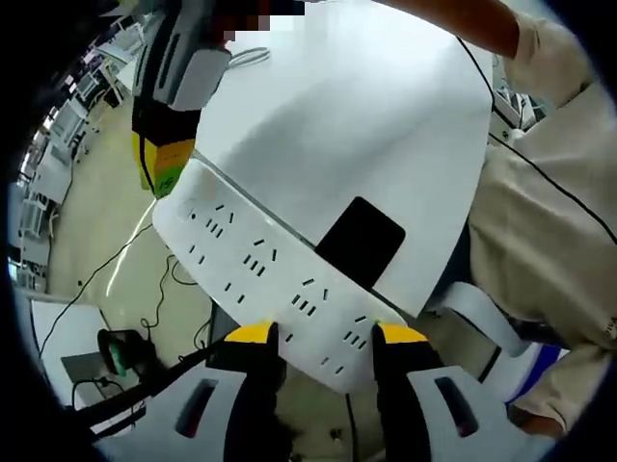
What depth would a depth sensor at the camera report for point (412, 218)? 15.4cm
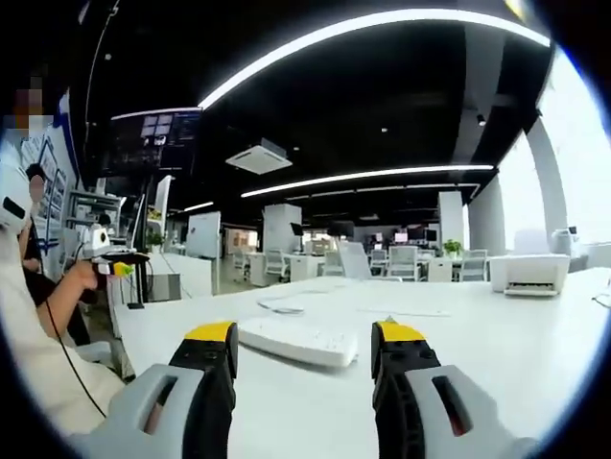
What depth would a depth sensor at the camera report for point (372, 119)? 255.8cm
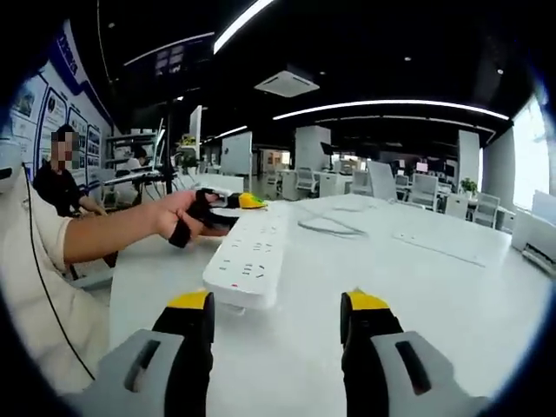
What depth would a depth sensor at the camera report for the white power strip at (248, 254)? 17.0cm
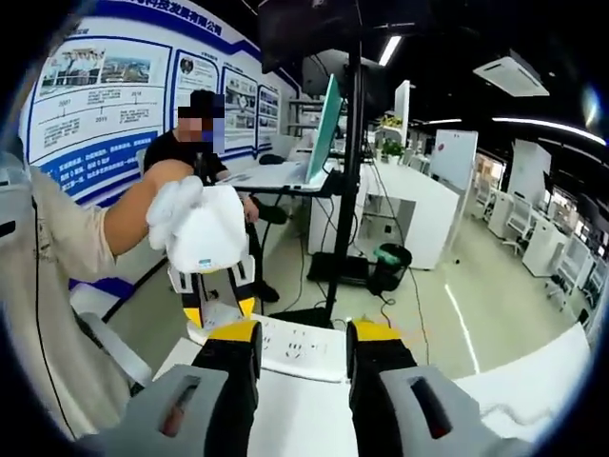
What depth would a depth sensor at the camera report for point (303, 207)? 289.0cm
